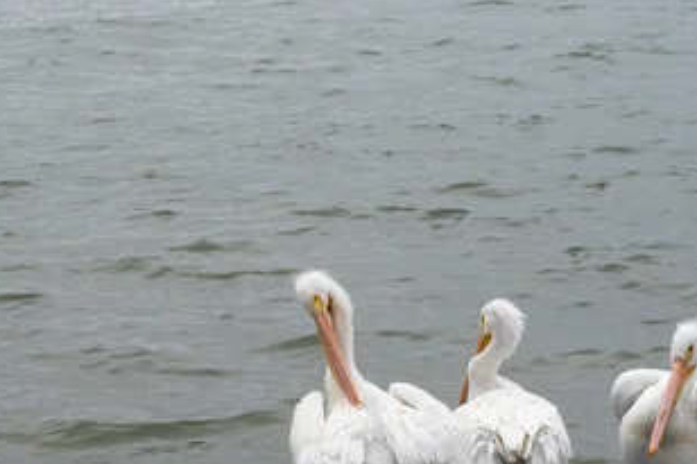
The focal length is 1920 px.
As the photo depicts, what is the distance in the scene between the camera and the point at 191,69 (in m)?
19.0

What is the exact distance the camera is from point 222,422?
10625 millimetres

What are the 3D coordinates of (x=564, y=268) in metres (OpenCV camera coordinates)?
(1.47, 0.25, 13.14)

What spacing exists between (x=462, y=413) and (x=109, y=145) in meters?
10.2

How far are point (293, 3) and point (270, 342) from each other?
1027cm

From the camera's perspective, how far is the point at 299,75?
1868cm

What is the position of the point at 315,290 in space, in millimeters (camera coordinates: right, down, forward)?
(-129, 231, 7551)

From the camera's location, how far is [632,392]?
21.7 ft

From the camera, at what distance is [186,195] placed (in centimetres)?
1524

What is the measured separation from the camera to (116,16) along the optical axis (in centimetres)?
2112

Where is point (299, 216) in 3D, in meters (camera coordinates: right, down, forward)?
(-0.37, -0.12, 14.53)

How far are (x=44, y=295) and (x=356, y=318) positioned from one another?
230cm

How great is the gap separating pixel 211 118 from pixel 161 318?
497 cm

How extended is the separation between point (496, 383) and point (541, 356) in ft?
13.3

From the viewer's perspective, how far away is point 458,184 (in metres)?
15.1

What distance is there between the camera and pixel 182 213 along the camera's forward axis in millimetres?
14807

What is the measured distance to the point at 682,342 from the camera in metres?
6.09
